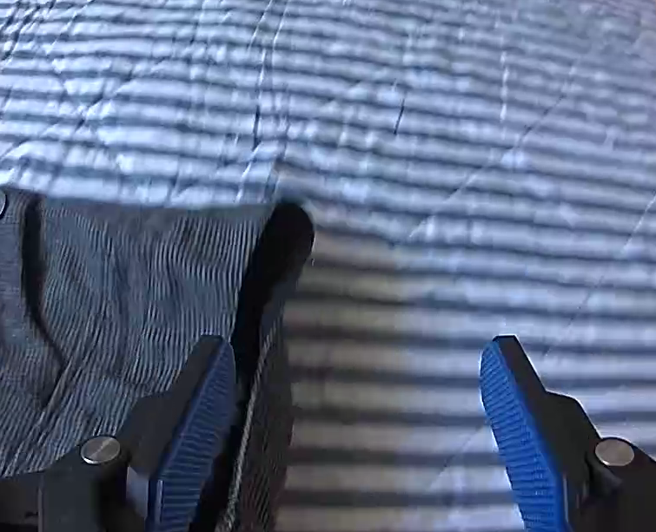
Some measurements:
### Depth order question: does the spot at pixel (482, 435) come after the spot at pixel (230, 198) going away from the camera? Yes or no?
No.

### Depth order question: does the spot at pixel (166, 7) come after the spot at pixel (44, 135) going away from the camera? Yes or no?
Yes.

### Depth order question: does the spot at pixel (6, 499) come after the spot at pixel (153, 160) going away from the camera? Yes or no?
No.

